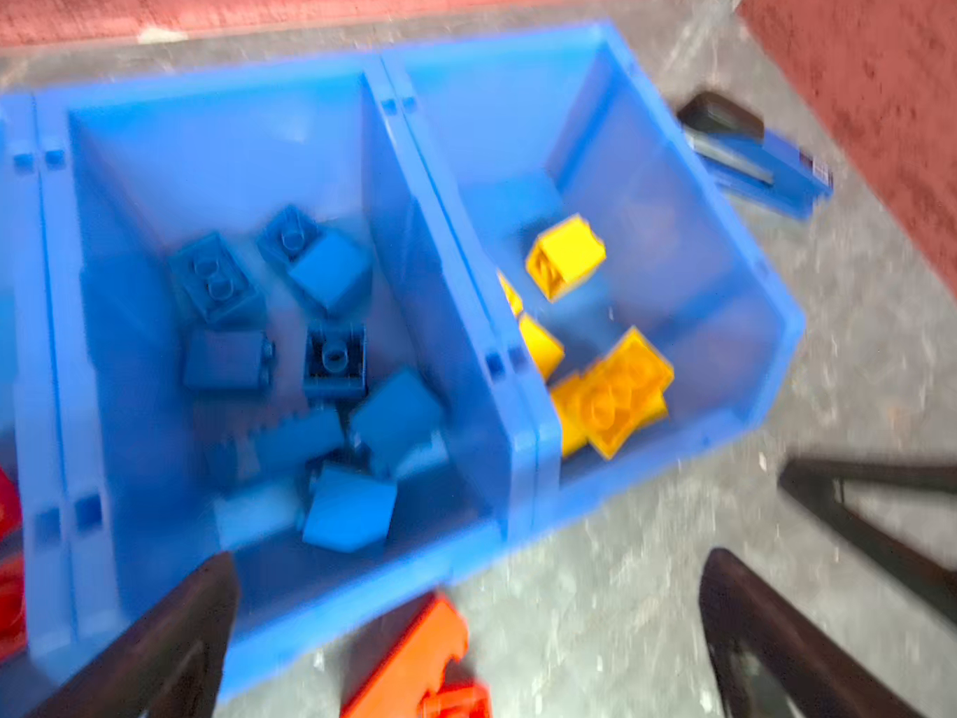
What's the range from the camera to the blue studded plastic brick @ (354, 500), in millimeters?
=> Maybe 231 millimeters.
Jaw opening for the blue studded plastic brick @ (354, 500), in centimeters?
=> Something like 3.9 centimeters.
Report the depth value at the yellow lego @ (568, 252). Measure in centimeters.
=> 31.4 centimeters from the camera.
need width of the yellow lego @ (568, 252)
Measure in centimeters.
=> roughly 4.9 centimeters
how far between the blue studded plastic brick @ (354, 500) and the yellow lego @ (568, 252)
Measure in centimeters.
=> I'd say 19.3 centimeters.
